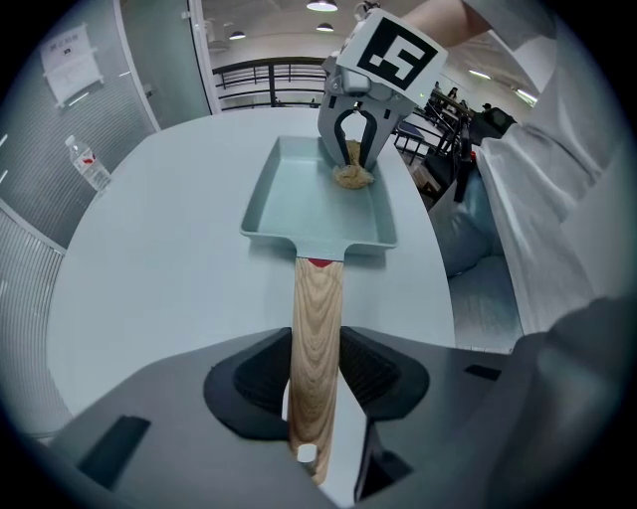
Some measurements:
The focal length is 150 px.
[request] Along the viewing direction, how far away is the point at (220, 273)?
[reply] 5.8 in
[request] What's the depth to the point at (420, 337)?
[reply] 5.3 in
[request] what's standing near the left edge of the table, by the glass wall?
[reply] a clear plastic bottle
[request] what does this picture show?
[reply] two grippers at a white table, one holding a pale dustpan-like tray by its handle and the other holding a tan clump over it.
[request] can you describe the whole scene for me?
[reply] a gripper at the bottom holds a pale blue-green dustpan by its wood-look handle over a white table. a second gripper with a black and white marker on it reaches in from the top, holding a tan, scruffy clump at the pan. there's a glass wall on the left, a dark railing at the back and a person in light clothing on the right.
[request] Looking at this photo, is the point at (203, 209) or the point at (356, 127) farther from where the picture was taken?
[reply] The point at (356, 127)
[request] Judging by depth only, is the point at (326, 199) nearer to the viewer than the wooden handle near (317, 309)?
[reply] Nope
